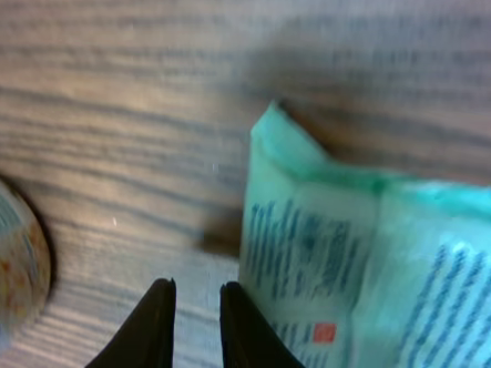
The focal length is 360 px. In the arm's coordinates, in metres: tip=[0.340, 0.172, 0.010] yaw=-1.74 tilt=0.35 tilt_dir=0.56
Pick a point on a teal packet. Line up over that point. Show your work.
Teal packet: pixel (382, 272)
Where the gripper would land: (214, 268)
Error right in the picture: about 0.047 m
Error up in the picture: about 0.007 m
Picture right, in the arm's axes = (cos(yaw), sin(yaw)) = (cos(-1.74), sin(-1.74)) = (-0.168, -0.986)
Picture up, in the arm's axes = (-sin(yaw), cos(yaw)) = (0.986, -0.168)
Move = error right * picture right + error up * picture up = 0.047 * (-0.168, -0.986) + 0.007 * (0.986, -0.168) = (-0.001, -0.048) m
New position = tip + move = (0.340, 0.172) + (-0.001, -0.048) = (0.339, 0.124) m
Distance to move = sqrt((-0.001)^2 + (-0.048)^2) = 0.048 m
Already lined up (within 0.02 m)? 0.048 >= 0.02, so no
